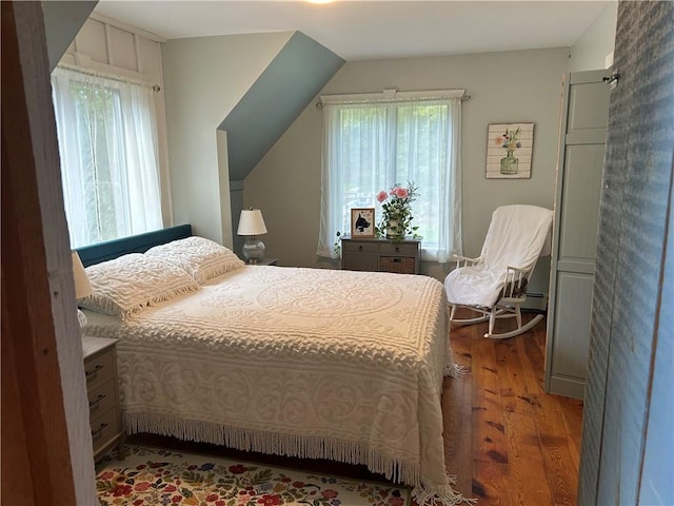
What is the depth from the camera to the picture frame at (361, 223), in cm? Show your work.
Opposite edges: (363, 207), (363, 238)
Physical span across the view ≈ 30.4 cm
Apparent span = 238 − 207 = 31 px
Focal length ≈ 480 px
Distance from the camera = focal length × physical span / apparent span = 480 × 30.4 / 31 = 470.7 cm
